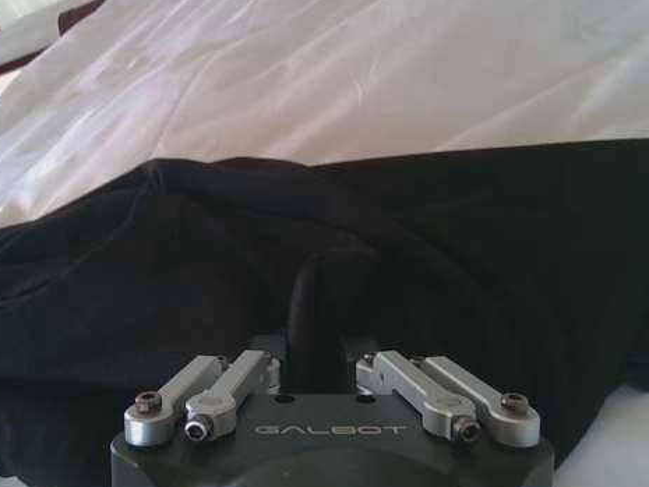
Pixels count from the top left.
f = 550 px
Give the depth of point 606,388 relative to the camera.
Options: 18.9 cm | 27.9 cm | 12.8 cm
18.9 cm
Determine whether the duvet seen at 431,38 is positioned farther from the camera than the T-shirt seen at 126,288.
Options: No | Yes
Yes
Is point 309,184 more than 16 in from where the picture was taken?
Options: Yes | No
No
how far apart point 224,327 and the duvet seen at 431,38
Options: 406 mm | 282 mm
282 mm
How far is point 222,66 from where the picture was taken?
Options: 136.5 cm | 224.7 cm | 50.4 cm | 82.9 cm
50.4 cm
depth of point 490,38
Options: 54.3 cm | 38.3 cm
38.3 cm
